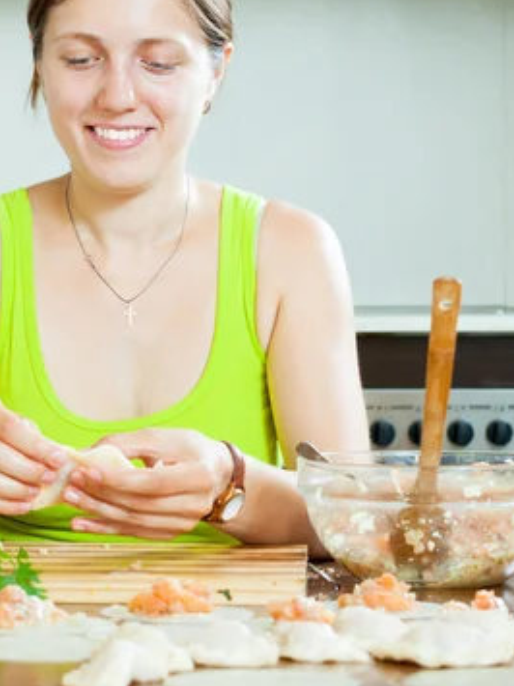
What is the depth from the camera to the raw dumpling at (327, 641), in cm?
108.1
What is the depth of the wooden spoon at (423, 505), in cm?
133.5
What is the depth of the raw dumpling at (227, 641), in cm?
107.8
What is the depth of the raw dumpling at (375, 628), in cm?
112.0
